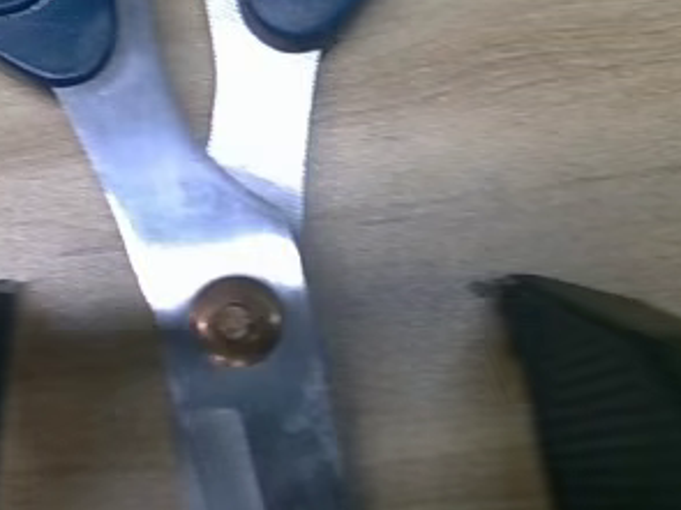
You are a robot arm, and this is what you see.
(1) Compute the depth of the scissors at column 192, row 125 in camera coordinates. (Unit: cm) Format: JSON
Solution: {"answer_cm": 10.9}
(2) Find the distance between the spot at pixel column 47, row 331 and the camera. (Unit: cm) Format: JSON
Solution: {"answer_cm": 10.7}
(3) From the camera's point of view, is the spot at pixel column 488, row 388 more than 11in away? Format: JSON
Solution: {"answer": false}
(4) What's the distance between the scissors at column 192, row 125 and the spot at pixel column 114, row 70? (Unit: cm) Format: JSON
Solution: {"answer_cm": 1.2}
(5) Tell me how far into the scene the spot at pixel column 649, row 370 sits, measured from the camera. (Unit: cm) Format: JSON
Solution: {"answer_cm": 8.1}
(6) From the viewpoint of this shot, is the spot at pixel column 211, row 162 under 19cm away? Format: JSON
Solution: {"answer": true}
